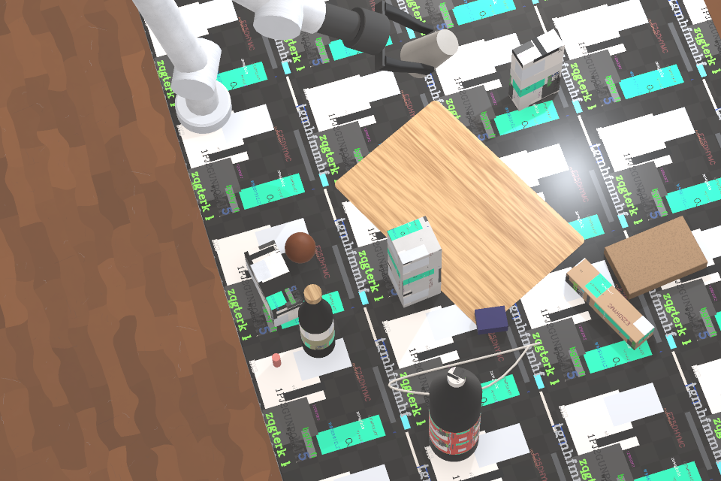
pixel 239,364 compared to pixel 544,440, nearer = pixel 544,440
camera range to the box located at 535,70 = 12.6 ft
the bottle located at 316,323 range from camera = 11.9 ft
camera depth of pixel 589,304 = 12.5 ft
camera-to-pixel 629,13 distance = 13.3 ft
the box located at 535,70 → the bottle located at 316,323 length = 2.1 ft
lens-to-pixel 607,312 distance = 12.3 ft
